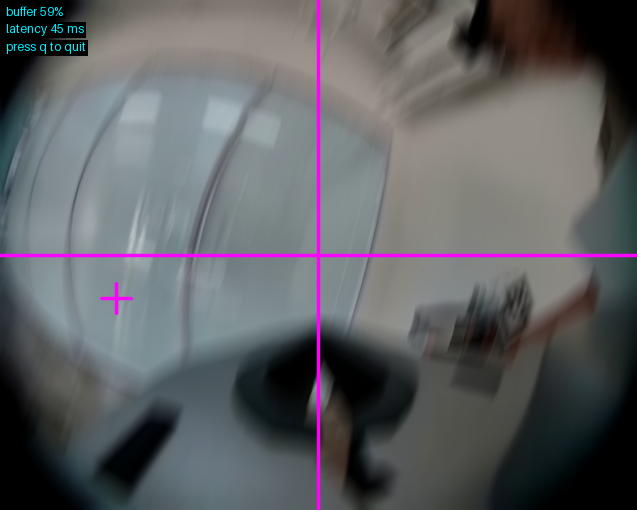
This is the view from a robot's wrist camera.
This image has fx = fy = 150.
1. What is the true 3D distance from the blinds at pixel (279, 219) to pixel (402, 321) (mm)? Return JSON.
{"result_mm": 1161}
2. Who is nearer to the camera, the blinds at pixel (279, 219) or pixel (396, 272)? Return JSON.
{"result": "blinds at pixel (279, 219)"}
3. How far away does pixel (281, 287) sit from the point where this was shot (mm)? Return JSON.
{"result_mm": 903}
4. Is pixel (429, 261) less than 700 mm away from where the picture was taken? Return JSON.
{"result": false}
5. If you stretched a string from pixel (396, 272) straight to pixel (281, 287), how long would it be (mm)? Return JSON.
{"result_mm": 928}
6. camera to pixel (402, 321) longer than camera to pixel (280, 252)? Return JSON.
{"result": true}
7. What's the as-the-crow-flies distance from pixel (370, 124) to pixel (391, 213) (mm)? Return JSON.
{"result_mm": 849}
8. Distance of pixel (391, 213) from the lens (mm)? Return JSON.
{"result_mm": 1183}
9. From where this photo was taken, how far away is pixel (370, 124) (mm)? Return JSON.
{"result_mm": 1061}
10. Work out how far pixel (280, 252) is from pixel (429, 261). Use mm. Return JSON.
{"result_mm": 1063}
